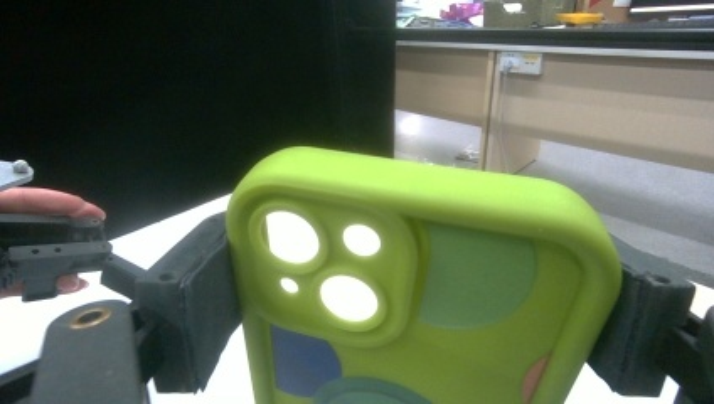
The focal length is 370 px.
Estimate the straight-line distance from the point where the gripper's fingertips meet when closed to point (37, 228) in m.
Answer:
0.225

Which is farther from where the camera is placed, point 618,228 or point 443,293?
point 618,228

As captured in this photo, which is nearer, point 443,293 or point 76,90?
point 443,293

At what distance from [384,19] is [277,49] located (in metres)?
0.405

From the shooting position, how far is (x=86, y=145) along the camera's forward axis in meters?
0.934

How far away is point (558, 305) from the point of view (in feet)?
0.232

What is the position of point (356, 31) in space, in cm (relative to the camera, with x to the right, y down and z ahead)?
(-0.2, -65.7, 140.2)

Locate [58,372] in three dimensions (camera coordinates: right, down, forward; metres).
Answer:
(-0.041, 0.023, 0.050)

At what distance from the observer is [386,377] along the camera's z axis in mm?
87

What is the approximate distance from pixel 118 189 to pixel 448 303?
1167 mm

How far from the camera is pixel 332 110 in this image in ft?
5.252

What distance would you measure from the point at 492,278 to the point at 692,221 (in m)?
2.005

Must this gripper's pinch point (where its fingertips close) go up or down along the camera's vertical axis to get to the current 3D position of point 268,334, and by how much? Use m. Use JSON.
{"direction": "down", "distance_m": 0.026}

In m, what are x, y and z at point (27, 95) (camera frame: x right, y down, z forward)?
(-0.743, -0.242, 0.822)

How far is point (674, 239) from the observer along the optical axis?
4.684ft

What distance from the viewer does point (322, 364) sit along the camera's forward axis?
90 mm

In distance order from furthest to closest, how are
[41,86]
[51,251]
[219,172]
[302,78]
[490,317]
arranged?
[302,78] > [219,172] > [41,86] > [51,251] > [490,317]

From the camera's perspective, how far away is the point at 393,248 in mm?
72

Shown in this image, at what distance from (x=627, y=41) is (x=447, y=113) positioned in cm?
104.6

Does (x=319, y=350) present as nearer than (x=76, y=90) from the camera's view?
Yes

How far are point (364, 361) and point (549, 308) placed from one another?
0.042 m

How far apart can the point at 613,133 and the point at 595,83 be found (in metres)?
0.203

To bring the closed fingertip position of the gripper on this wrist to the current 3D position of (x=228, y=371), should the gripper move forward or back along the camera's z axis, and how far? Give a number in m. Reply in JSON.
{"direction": "forward", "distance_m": 0.175}

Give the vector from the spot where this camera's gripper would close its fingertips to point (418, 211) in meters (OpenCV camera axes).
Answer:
(0.003, -0.005, -0.044)

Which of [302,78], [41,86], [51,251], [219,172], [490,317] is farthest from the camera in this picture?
[302,78]

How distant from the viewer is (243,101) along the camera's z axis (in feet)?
4.138

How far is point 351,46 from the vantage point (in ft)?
4.737
